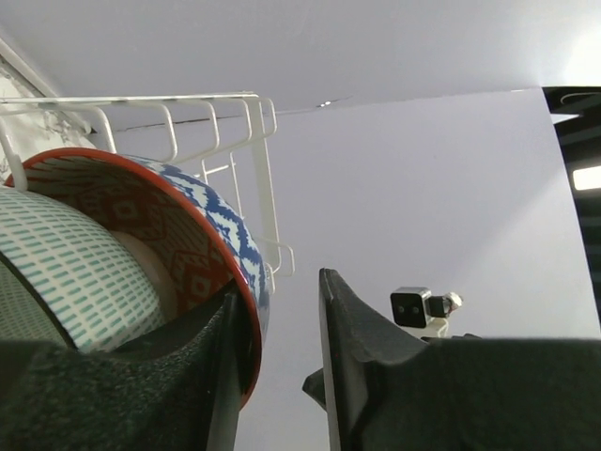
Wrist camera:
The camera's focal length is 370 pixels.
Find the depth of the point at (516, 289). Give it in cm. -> The depth is 77.4 cm.
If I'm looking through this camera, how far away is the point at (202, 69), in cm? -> Looks like 48.6 cm.
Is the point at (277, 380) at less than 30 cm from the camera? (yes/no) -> no
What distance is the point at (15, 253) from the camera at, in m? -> 0.075 m from the camera.
